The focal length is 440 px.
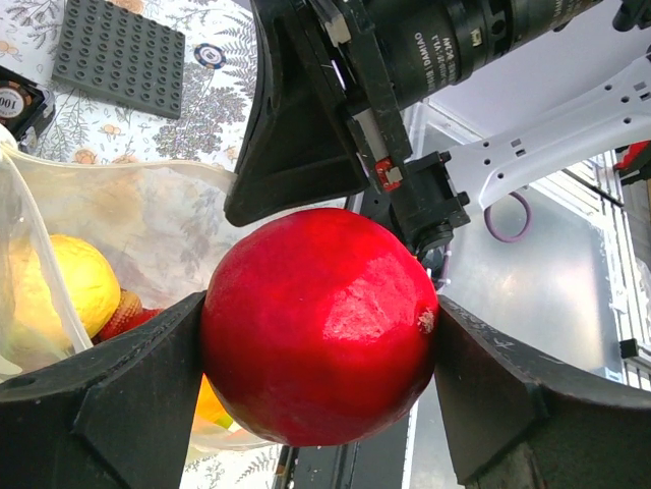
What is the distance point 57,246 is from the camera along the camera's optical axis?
252mm

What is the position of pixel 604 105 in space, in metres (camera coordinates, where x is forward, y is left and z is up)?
(0.376, -0.241, 0.120)

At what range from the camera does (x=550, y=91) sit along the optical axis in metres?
0.677

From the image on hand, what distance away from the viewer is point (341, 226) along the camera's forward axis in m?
0.126

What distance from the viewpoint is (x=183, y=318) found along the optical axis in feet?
0.387

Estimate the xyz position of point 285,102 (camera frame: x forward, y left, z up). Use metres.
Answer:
(0.185, 0.017, 0.060)

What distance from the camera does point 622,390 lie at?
0.071 m

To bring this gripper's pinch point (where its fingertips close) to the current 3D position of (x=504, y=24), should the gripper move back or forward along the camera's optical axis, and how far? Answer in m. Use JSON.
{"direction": "forward", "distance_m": 0.028}

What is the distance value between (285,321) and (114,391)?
0.042 metres

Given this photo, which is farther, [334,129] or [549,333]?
[549,333]

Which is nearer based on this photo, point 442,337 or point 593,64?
point 442,337

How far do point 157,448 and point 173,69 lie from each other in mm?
504

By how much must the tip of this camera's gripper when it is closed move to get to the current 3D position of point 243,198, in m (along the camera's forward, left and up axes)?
(0.080, 0.040, 0.044)

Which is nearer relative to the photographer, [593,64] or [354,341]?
[354,341]

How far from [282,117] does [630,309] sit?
0.805 m

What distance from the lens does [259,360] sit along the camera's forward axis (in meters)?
0.111

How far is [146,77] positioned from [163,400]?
471 millimetres

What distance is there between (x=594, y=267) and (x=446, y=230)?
0.478 m

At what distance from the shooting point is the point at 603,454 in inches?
2.19

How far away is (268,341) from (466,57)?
0.471 feet

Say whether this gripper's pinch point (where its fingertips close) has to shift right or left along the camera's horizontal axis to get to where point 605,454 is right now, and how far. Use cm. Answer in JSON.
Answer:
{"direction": "right", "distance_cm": 3.8}

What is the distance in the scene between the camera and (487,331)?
10.8 cm

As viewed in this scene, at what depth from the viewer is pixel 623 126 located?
369 mm

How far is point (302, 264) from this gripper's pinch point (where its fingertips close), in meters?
0.036

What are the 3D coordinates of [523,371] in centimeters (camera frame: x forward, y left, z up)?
(8.2, -3.7, -2.4)

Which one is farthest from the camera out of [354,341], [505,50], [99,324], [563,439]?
[99,324]

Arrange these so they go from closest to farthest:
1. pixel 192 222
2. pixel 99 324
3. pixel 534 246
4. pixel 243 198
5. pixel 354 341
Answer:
pixel 354 341
pixel 243 198
pixel 99 324
pixel 192 222
pixel 534 246
